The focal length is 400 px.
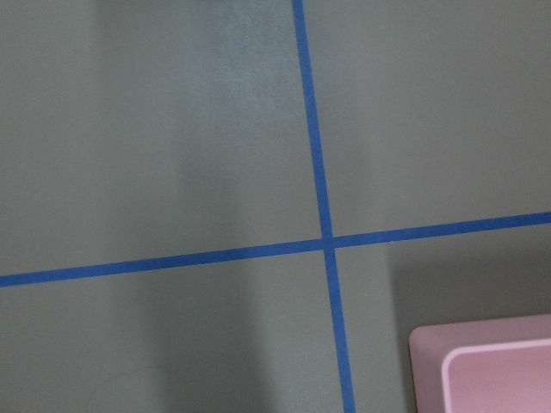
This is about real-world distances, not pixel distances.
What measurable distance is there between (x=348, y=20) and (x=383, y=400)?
0.344m

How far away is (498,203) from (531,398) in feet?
0.552

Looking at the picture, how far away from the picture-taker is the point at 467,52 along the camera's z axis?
0.368 metres

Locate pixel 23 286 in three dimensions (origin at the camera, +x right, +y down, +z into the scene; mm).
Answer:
(-230, 74, 361)

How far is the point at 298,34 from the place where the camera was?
14.73 inches

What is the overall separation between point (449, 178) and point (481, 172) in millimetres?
29

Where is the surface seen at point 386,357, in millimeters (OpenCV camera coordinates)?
(95, 132, 345)

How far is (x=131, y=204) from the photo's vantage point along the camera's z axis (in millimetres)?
364

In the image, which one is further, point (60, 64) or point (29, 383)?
point (60, 64)

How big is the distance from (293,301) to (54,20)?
35.1cm

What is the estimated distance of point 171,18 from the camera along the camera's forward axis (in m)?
0.379

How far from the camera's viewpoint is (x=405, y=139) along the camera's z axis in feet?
1.188

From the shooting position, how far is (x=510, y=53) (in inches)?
14.42

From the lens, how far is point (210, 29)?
377 mm

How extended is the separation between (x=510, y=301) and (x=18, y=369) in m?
0.440

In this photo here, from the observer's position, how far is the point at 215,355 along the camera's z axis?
0.350 m

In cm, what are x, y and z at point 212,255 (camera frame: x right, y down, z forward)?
(-5.8, 4.6, 35.8)

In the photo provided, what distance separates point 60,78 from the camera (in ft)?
1.237

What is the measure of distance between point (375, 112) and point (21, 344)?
1.259 ft

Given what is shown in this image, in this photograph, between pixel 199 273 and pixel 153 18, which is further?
pixel 153 18
